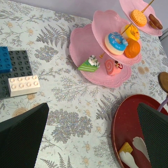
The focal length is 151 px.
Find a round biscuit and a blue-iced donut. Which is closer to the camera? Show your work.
Round biscuit: at (138, 17), depth ~ 37.0 cm
Blue-iced donut: at (115, 42), depth ~ 41.9 cm
Comparison: 37.0 < 41.9
Answer: round biscuit
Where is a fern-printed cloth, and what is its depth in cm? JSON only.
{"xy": [69, 122], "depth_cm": 41.0}
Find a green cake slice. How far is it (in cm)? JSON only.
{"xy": [88, 65], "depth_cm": 46.7}
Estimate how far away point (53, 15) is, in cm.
52.9
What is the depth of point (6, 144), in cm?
7.7
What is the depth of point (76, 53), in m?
0.499
